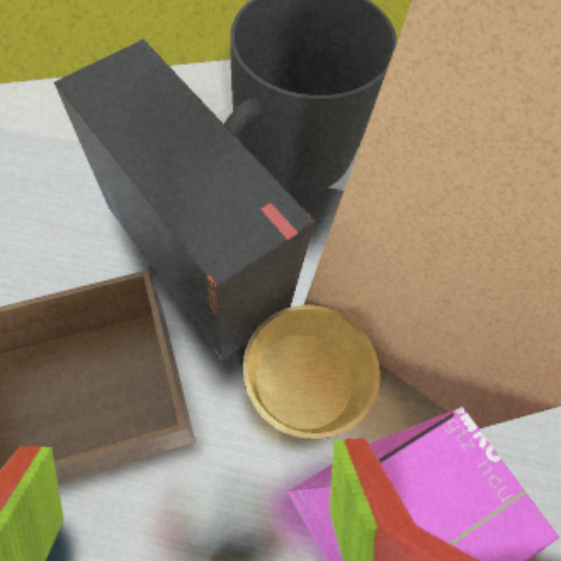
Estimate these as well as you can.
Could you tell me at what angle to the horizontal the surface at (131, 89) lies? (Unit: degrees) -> 0°
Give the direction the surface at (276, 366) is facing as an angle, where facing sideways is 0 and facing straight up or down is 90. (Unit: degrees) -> 90°
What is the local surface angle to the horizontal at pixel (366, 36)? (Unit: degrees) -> 89°
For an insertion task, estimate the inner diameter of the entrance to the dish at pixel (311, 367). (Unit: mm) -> 67 millimetres
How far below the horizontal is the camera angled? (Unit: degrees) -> 63°
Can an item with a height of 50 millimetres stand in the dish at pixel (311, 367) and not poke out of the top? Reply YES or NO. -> NO
